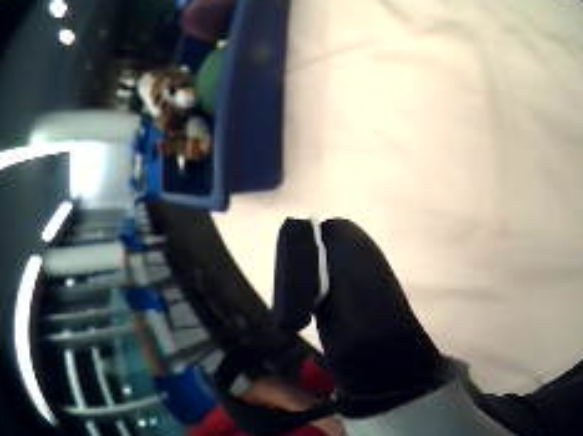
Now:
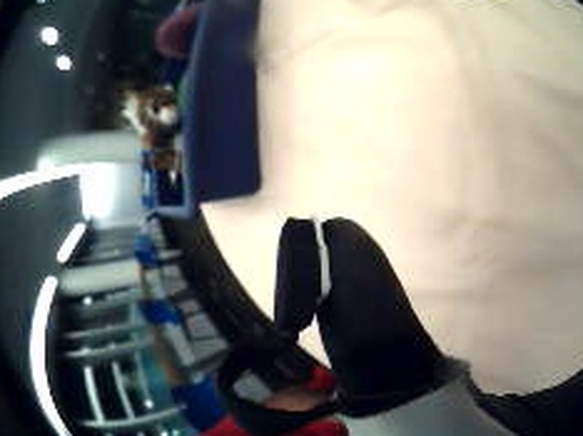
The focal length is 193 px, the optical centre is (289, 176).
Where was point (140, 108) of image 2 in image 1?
[155, 88]
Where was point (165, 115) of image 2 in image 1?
[181, 98]
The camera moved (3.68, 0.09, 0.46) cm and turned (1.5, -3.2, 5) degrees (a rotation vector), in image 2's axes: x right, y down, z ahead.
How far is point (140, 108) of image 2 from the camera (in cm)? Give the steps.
Match in image 1: (155, 88)
Lens distortion: too large to triangulate
Depth: about 24.8 cm
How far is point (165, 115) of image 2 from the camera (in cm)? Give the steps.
Match in image 1: (181, 98)
Lens distortion: too large to triangulate
Depth: about 27.6 cm
